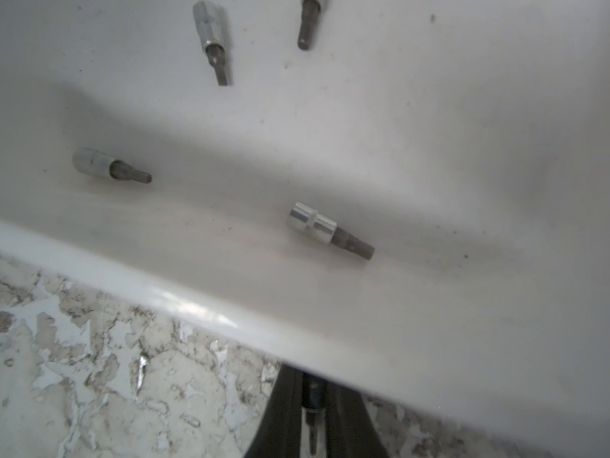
> Tell me how far into the scene the surface at (233, 48) sits, measured from the camera.
A: 0.067 m
B: 0.112 m
C: 0.040 m
D: 0.024 m
B
> Tell me how far into the scene the surface at (60, 78) sits, measured from the camera.
A: 0.202 m
B: 0.125 m
C: 0.077 m
B
> Tell me how far into the scene the surface at (347, 412) sits, measured from the camera.
A: 0.068 m
B: 0.031 m
C: 0.149 m
A
> Tell me how far into the scene the surface at (34, 55) sits, measured from the camera.
A: 0.265 m
B: 0.030 m
C: 0.128 m
D: 0.062 m
C
> Tell me how far into the scene the surface at (130, 80) sits, measured from the camera.
A: 0.237 m
B: 0.119 m
B
> Tell me how far into the scene the surface at (536, 289) sits, measured from the camera.
A: 0.153 m
B: 0.091 m
B
> For this image, determine the depth of the surface at (554, 263).
A: 0.091 m
B: 0.047 m
A
